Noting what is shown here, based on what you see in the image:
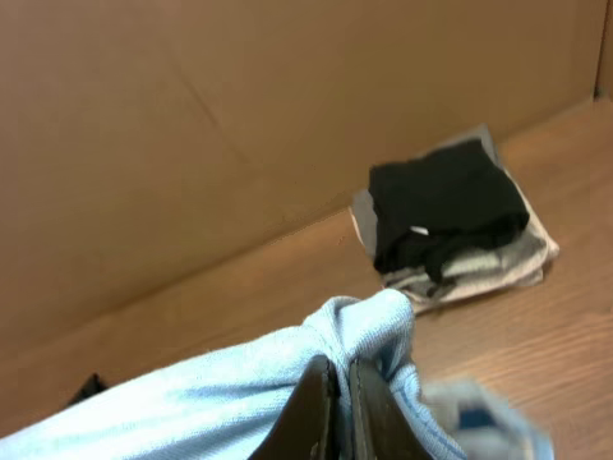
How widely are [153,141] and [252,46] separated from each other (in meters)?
0.213

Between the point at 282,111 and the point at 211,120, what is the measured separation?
4.41 inches

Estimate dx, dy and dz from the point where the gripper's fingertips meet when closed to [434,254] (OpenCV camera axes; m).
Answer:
(0.174, 0.001, 0.478)

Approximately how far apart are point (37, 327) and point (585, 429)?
3.320 ft

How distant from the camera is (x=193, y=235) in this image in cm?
82.5

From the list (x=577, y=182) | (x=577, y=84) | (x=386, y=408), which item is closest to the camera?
(x=386, y=408)

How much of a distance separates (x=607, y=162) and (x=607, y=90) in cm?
17.0

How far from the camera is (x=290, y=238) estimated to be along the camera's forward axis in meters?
0.851

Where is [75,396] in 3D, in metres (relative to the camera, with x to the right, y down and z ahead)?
(-0.423, 0.308, 0.798)

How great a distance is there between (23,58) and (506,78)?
2.381 feet

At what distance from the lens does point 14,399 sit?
2.916 feet

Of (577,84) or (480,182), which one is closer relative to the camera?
(480,182)

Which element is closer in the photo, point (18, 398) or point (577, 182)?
point (577, 182)

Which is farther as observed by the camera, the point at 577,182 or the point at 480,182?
the point at 577,182

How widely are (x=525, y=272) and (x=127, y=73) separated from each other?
2.063 feet

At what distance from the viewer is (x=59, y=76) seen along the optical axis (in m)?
0.566

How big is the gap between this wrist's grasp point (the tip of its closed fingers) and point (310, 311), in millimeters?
643

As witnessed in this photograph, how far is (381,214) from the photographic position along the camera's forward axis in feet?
2.064

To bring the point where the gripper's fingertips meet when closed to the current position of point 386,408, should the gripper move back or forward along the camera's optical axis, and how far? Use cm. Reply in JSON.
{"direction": "back", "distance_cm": 2.8}

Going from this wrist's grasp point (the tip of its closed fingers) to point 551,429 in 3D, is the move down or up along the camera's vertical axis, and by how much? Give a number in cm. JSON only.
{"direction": "down", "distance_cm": 21.3}

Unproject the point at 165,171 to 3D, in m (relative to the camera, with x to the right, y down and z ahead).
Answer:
(-0.231, -0.096, 0.705)

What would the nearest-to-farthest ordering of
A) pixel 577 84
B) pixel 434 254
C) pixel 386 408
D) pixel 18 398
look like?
1. pixel 386 408
2. pixel 434 254
3. pixel 577 84
4. pixel 18 398

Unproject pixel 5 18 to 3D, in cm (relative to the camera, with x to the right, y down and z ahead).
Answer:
(-34.9, -24.7, 51.0)

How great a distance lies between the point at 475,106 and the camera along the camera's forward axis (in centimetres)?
73.2

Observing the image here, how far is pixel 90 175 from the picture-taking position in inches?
26.88

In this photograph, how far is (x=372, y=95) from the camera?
2.227 ft

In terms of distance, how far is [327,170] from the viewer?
775 millimetres
